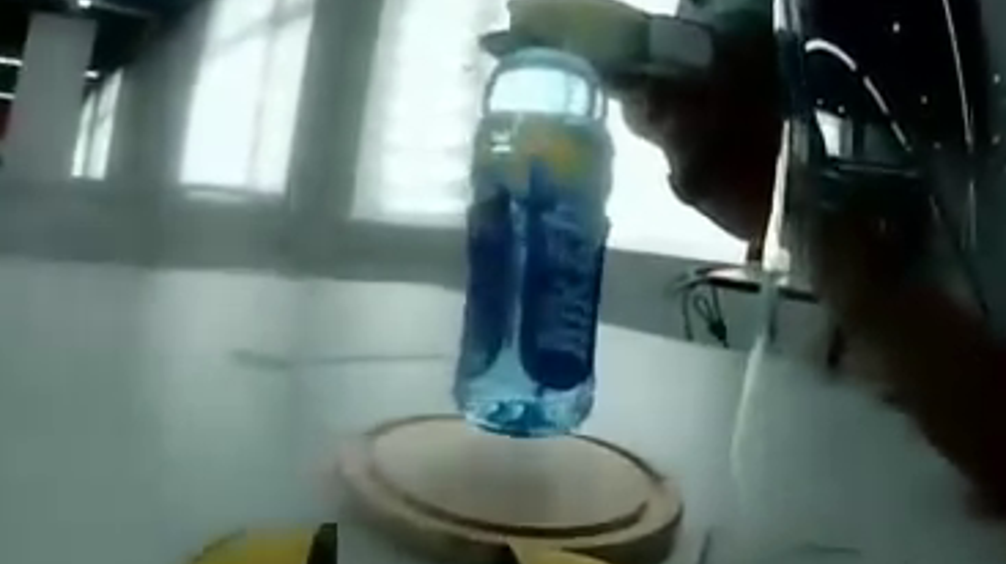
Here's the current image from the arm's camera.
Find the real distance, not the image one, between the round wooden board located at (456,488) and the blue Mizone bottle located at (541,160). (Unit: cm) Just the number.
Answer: 15.0
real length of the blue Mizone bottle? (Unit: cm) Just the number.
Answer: 17.6
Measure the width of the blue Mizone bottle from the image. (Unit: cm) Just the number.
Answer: 6.1
